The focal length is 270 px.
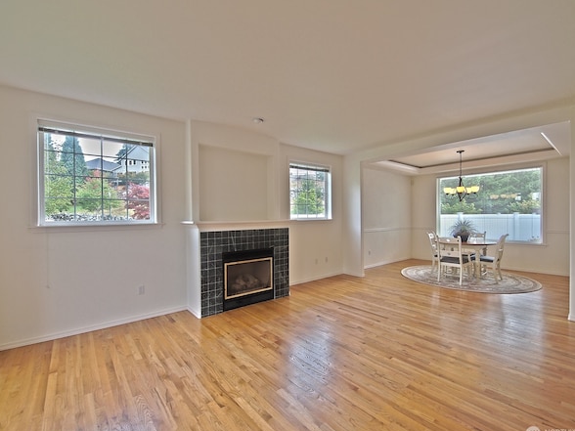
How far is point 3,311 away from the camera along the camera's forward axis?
9.04 ft

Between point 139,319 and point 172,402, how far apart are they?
75.9 inches

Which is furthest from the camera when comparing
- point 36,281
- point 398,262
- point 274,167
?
point 398,262

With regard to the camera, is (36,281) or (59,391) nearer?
(59,391)

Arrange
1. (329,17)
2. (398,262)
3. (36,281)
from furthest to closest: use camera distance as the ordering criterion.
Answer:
(398,262) → (36,281) → (329,17)

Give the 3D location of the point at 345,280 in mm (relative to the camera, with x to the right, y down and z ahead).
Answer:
(1187, 1335, 5463)

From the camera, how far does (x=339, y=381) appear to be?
84.1 inches

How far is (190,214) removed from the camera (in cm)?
383

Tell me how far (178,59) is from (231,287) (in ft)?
9.63

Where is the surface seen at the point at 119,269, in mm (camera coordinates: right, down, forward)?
(-2104, 677, 3397)

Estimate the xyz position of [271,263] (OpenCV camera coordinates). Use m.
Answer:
(-0.26, 0.79, 4.41)

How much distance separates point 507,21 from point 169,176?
3774mm

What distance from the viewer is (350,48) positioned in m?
2.17

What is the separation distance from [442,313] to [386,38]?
3342 mm

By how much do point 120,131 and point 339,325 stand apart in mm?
3644

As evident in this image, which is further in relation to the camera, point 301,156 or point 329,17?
point 301,156

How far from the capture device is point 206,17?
1.84 metres

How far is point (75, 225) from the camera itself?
123 inches

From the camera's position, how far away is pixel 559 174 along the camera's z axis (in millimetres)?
5693

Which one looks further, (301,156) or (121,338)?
(301,156)

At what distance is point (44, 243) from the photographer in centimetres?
296

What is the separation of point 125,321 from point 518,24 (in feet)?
15.7

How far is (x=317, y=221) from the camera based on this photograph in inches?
220
